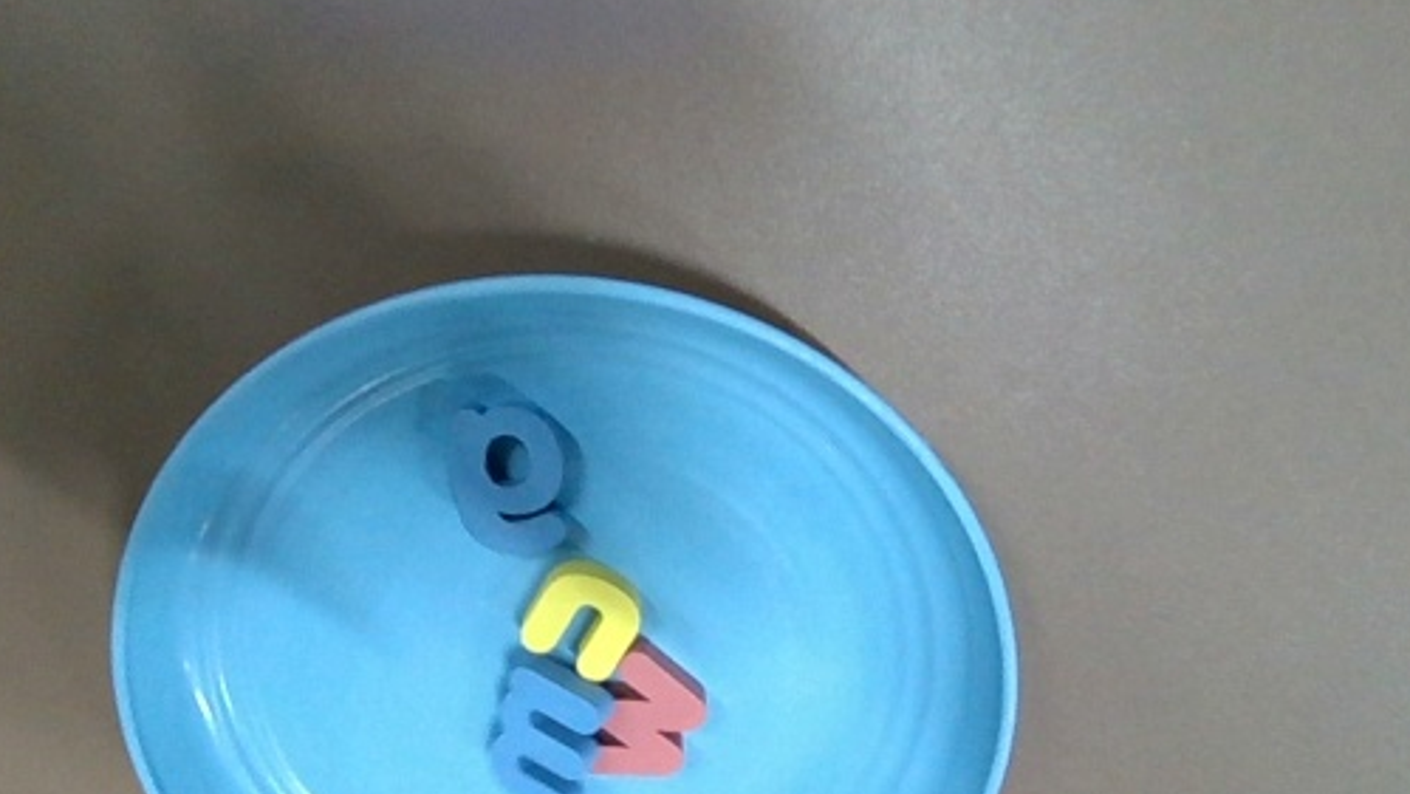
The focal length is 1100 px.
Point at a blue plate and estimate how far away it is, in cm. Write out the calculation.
Pixel: (315, 628)
Opposite edges: (114, 661), (1012, 661)
Span in pixels = 1012 − 114 = 898 px
Actual span ≈ 19.3 cm
Distance = focal length × actual span / span in pixels = 1100 × 19.3 / 898 = 23.6 cm
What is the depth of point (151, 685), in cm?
24.2
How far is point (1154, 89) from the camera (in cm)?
20.6
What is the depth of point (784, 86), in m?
0.208
